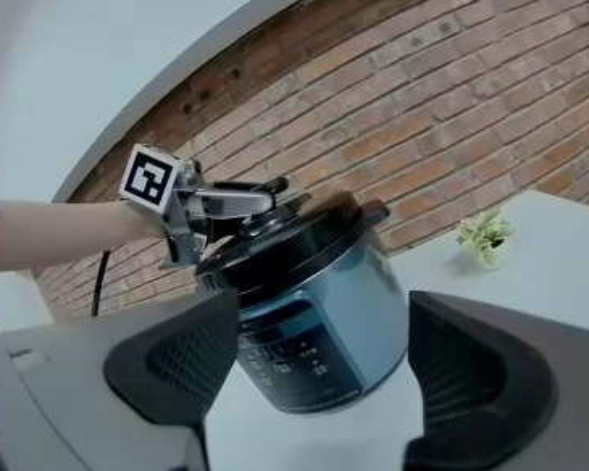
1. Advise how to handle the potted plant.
Hold the pot gently, avoiding the leaves.
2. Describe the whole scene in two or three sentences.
An electric cooker with a black lid and a dark control panel stands on a white table, with a small leafy potted plant off to the right. An arm reaches in from the left with a metal gripper that carries a black and white square marker, while the dark jaws of another gripper frame the view. Behind the table is a brick wall, and the view is tilted.
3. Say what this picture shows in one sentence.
A hand-held gripper with a patterned marker reaches to the lid of an electric cooker on a white table, seen from between the jaws of another gripper.
4. The point at (318,323) or the spot at (199,207), which one's closer?
That would be the point at (318,323).
5. Is the spot at (360,250) nearer to the camera than the spot at (217,113), or the other way round?
Pretty sure it's the spot at (360,250).
